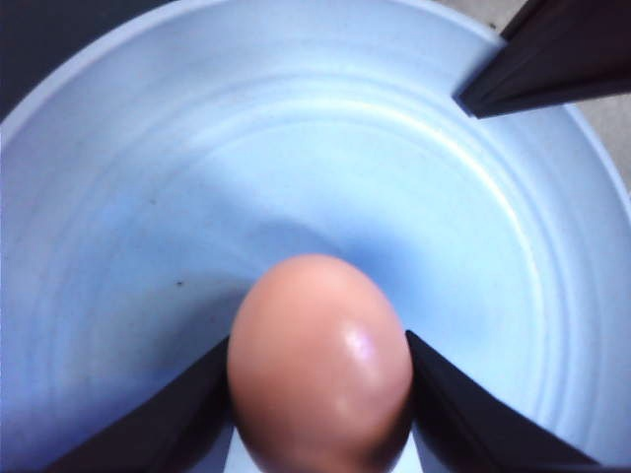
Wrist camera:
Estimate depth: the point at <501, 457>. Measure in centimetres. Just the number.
6.9
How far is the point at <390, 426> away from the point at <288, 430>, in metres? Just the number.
0.021
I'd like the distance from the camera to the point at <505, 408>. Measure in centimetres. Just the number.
8.4
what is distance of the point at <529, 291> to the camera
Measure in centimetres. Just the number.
15.5
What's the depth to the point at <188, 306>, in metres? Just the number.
0.135
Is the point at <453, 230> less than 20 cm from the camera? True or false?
true
